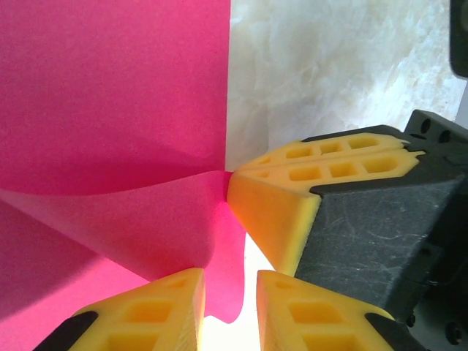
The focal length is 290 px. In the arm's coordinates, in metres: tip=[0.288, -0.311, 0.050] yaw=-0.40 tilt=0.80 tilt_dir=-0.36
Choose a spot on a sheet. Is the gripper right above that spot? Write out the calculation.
Sheet: at (110, 88)
Where the gripper would land: (182, 246)
Gap right in the picture: about -0.014 m
Gap up in the picture: about 0.059 m
Picture right, in the arm's axes = (cos(yaw), sin(yaw)) = (cos(-0.40), sin(-0.40)) = (0.921, -0.389)
Picture up, in the arm's axes = (-sin(yaw), cos(yaw)) = (0.389, 0.921)
Move = gap right * picture right + gap up * picture up = -0.014 * (0.921, -0.389) + 0.059 * (0.389, 0.921) = (0.010, 0.060) m
Target = tip + move = (0.288, -0.311) + (0.010, 0.060) = (0.298, -0.251) m
Distance to move = sqrt(0.010^2 + 0.060^2) = 0.061 m
Lined up (within 0.02 m)? 0.061 >= 0.02, so no
